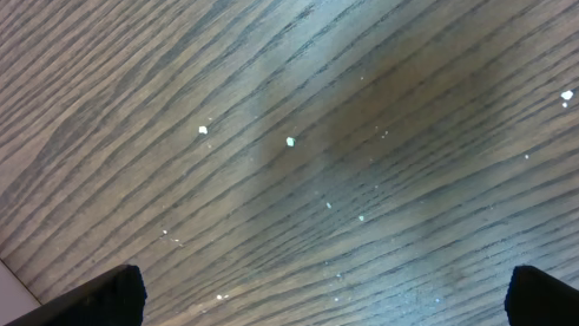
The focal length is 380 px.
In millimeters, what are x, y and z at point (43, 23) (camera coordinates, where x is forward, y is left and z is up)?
(187, 116, 66)

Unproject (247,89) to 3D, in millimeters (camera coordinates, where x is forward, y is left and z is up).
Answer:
(175, 19, 34)

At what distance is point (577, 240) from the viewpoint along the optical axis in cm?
16.4

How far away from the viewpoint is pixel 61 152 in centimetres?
20.8

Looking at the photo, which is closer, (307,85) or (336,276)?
(307,85)

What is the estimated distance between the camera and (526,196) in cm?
16.3

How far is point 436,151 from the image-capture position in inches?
6.51

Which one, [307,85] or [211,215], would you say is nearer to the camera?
[307,85]

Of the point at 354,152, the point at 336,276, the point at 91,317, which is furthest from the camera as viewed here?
the point at 336,276

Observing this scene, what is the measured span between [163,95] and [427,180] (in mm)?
129

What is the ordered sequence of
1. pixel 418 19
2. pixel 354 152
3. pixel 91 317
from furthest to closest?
pixel 354 152 → pixel 418 19 → pixel 91 317

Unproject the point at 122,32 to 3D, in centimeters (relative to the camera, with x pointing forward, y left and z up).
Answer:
(17.9, 7.7, 6.0)

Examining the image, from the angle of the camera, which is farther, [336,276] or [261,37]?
[336,276]

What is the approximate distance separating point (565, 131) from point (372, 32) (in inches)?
3.61

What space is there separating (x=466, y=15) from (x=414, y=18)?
2.0cm

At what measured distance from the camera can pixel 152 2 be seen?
17.2cm

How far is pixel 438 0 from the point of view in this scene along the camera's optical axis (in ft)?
0.480

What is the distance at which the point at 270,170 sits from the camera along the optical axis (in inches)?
7.30

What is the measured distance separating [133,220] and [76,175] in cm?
3.8

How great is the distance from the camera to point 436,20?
0.149 m

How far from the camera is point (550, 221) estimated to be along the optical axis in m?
0.164

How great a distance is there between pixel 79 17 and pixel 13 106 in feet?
0.206

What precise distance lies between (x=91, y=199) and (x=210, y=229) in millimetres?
67
